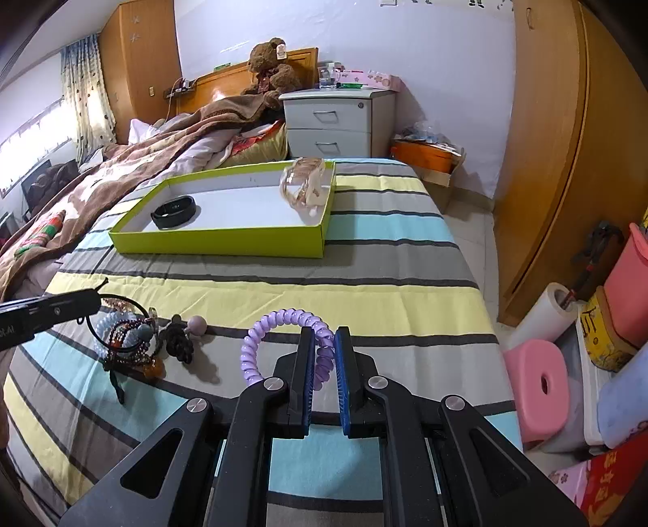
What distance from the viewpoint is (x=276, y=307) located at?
0.179m

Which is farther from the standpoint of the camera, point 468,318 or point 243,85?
point 243,85

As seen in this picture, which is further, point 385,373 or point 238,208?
point 238,208

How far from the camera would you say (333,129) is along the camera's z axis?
2.906 feet

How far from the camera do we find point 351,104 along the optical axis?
2.561 feet

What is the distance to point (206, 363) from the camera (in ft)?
0.487

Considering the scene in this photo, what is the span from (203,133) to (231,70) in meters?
1.023

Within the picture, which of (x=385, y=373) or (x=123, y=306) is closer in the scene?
(x=385, y=373)

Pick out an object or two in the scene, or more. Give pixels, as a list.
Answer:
- pink stool (538, 389)
- purple coil hair tie (283, 320)

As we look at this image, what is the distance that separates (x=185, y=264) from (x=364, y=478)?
0.762 ft

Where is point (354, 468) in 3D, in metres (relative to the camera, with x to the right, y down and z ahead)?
(0.017, 0.102, 0.099)

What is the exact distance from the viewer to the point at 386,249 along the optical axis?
0.708 ft

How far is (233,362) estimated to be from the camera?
149 mm

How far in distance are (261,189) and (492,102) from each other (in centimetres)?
127.0

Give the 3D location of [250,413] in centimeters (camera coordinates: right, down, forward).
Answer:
(-2.1, 4.1, 6.3)

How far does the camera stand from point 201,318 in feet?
0.538

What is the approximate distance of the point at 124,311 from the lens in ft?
0.565

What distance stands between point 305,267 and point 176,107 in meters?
2.412
